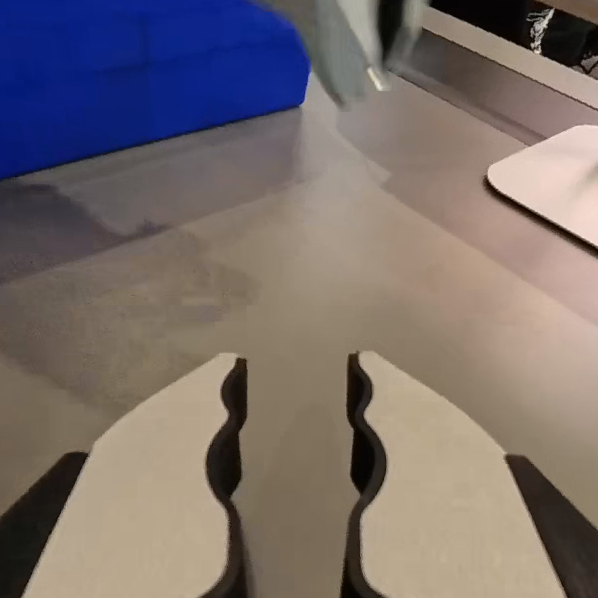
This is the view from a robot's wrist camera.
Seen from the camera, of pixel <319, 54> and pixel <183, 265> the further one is pixel <183, 265>.
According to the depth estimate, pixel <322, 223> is 34.6 centimetres from the camera.
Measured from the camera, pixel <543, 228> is 36.6 centimetres away.
